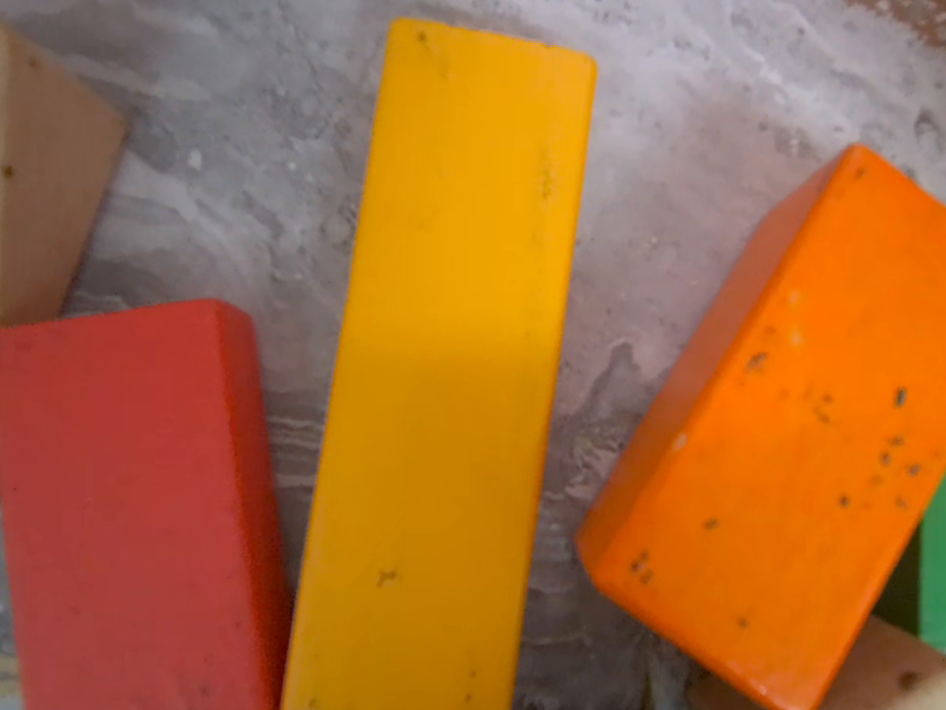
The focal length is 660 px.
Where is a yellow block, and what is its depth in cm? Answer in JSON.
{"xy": [422, 522], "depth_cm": 8.6}
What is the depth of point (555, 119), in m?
0.09
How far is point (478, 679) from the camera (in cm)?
8.6
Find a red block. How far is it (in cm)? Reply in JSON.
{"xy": [148, 591], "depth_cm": 8.4}
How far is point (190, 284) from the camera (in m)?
0.10
